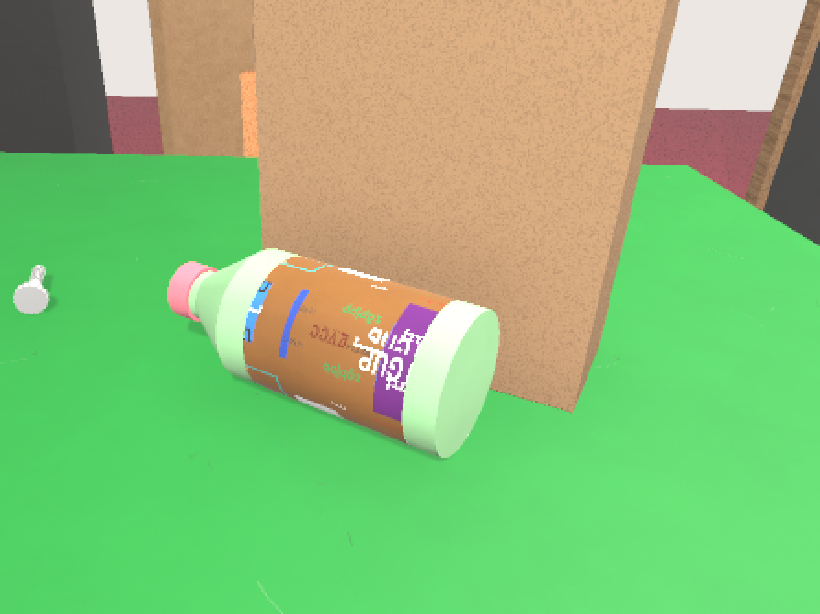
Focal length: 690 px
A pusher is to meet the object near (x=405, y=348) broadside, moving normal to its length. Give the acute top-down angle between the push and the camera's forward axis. 28 deg
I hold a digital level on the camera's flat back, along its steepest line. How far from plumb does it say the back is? 27 deg
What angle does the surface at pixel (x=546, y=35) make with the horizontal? 90 deg
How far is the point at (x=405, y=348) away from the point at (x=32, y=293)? 0.25 meters
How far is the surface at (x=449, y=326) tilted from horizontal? 19 deg
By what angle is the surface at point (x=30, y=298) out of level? 89 deg
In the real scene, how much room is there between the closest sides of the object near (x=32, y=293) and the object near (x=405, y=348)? 0.10 meters
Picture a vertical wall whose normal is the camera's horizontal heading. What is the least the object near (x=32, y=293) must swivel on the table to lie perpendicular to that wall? 22 deg
